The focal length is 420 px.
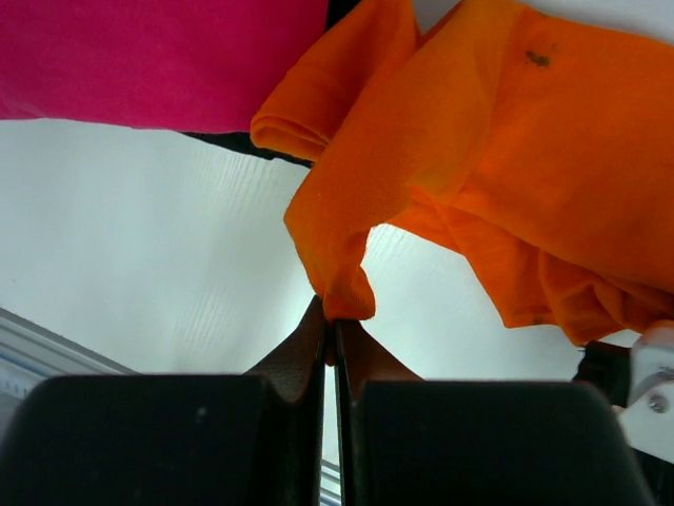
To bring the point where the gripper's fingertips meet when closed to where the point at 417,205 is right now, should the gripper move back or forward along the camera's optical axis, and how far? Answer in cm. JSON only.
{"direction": "forward", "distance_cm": 10.9}

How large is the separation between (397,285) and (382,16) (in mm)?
183

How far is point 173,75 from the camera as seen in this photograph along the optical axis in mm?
156

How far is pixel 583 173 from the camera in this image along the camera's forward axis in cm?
22.2

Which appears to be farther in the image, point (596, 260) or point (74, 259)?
point (74, 259)

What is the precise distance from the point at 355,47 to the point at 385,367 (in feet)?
0.421

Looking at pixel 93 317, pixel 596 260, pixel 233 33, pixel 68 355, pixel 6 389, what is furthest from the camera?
pixel 6 389

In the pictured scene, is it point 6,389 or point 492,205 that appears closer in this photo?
point 492,205

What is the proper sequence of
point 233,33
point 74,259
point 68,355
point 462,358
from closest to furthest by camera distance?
point 233,33, point 462,358, point 74,259, point 68,355

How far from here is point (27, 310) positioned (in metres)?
0.409

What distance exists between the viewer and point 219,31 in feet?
0.473

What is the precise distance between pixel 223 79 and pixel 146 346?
320 millimetres

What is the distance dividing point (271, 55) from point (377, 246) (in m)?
0.162

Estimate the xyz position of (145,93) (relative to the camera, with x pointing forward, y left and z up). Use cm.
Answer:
(16.2, 7.6, 6.4)

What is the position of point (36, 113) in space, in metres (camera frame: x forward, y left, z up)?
(0.185, 0.137, 0.064)

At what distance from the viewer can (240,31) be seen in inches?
5.68

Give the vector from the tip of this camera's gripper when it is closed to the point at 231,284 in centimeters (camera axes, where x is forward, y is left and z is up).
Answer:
(18.5, 8.3, -0.5)

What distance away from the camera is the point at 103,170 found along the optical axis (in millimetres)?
303

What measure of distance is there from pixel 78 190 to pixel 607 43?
1.165 feet

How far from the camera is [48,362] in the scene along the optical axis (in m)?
0.444

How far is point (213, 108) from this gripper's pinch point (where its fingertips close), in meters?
0.091

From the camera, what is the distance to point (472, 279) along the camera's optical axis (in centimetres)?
28.8

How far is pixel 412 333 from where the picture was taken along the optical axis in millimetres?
323

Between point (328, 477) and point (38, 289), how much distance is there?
0.403 metres

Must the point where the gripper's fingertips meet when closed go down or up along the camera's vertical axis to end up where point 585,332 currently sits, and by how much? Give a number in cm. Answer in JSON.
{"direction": "down", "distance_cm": 3.1}

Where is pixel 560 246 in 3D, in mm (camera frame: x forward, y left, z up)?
(237, -129, 5)

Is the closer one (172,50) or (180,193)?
(172,50)
